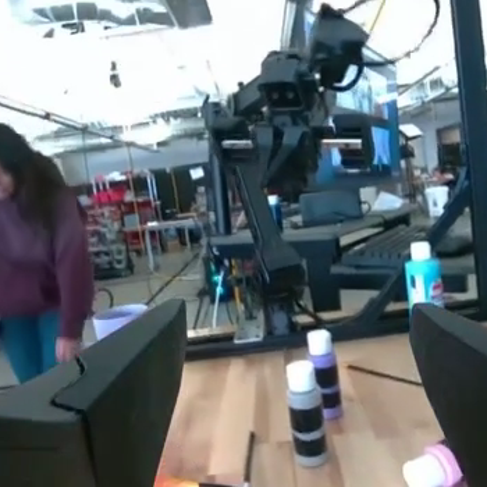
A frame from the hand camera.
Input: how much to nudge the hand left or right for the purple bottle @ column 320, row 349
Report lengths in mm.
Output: Right: 58mm.
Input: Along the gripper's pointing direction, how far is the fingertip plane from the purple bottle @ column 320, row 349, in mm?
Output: 336mm.
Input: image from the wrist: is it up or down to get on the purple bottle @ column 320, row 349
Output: Down.
